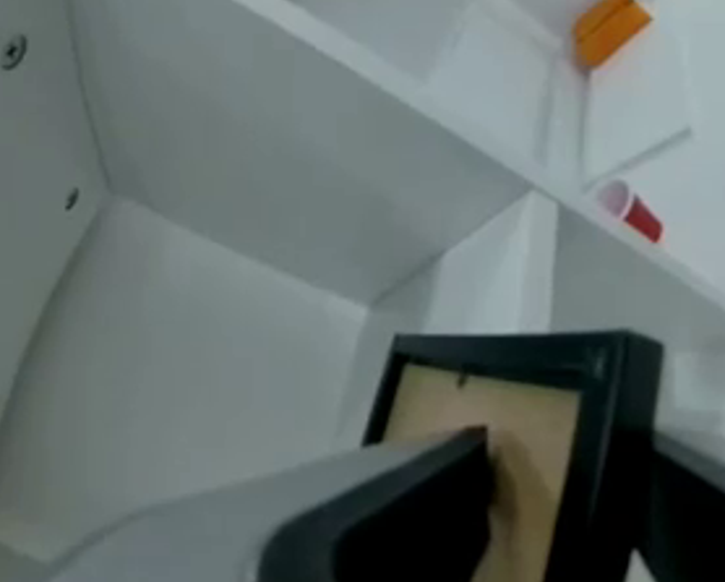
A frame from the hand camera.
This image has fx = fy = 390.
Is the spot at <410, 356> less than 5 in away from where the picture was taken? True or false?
False
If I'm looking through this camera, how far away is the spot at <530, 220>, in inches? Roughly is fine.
6 in
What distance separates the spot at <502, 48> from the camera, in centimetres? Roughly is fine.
57 cm
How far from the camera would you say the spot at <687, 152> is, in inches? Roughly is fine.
13 in
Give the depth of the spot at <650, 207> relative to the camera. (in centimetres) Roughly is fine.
37 cm
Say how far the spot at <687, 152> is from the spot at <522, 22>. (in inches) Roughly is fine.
19 in
